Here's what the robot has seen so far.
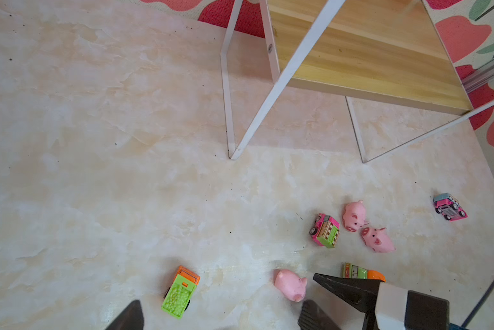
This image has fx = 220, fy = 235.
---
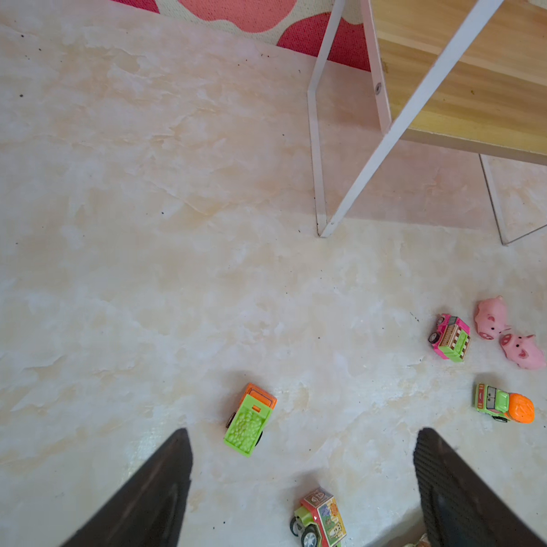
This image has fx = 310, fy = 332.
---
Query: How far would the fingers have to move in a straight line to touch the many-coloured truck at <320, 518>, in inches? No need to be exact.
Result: 8 inches
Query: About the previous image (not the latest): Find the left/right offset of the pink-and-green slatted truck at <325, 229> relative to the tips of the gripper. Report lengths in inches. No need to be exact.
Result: 6 inches right
